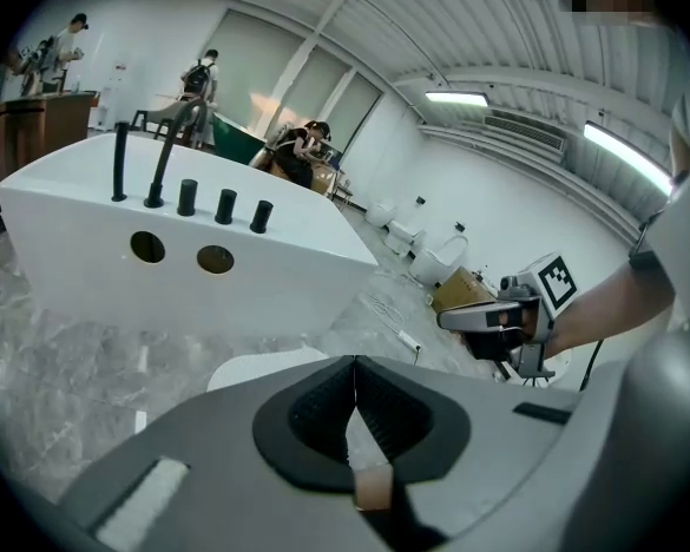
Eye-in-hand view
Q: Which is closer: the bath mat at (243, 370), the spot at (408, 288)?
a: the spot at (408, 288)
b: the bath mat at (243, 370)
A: b
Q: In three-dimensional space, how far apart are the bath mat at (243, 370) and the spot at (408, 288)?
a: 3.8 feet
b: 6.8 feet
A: b
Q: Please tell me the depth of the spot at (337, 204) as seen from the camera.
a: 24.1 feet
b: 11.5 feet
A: b
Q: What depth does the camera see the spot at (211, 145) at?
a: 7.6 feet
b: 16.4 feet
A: a
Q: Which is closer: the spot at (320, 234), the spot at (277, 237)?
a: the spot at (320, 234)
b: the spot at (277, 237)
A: b
